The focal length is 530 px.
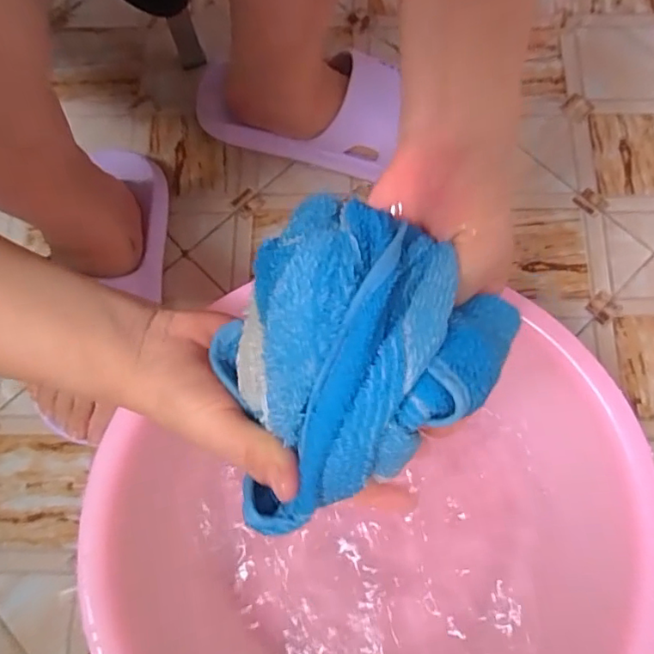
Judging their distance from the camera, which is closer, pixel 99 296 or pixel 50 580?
pixel 99 296

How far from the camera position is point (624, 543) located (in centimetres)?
29.3

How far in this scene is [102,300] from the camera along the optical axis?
265 mm

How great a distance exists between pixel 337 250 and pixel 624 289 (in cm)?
35.9

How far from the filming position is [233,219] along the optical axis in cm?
50.9

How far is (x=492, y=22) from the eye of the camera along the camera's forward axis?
246mm

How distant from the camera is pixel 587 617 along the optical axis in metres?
0.30

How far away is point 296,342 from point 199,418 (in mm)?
70

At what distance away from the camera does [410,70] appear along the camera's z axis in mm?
269

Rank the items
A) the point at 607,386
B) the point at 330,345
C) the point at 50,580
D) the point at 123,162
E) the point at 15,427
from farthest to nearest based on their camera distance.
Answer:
1. the point at 123,162
2. the point at 15,427
3. the point at 50,580
4. the point at 607,386
5. the point at 330,345

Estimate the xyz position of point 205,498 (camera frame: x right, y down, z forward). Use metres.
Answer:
(-0.091, 0.129, 0.393)

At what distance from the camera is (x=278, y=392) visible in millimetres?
206

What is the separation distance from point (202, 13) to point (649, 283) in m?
0.52

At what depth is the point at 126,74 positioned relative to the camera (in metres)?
0.56

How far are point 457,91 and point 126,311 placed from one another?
0.19 meters

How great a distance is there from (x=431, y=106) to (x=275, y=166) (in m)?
0.29

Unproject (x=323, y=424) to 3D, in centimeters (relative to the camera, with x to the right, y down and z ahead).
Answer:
(-0.1, 3.6, 19.3)

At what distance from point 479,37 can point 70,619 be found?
1.521 feet

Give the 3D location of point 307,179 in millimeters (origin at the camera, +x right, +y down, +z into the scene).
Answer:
(-18, -138, 516)

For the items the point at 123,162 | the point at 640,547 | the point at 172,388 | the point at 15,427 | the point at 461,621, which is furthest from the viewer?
the point at 123,162

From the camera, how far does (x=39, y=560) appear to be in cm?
41.3

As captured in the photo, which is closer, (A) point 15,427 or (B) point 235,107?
(A) point 15,427

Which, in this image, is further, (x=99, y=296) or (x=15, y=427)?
(x=15, y=427)
